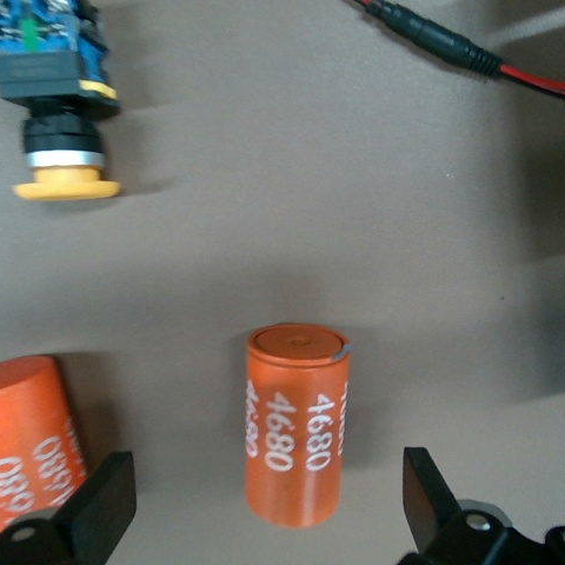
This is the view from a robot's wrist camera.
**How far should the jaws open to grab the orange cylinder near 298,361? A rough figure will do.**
4cm.

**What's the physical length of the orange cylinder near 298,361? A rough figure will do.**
9cm.

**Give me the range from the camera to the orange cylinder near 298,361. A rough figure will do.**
18cm.

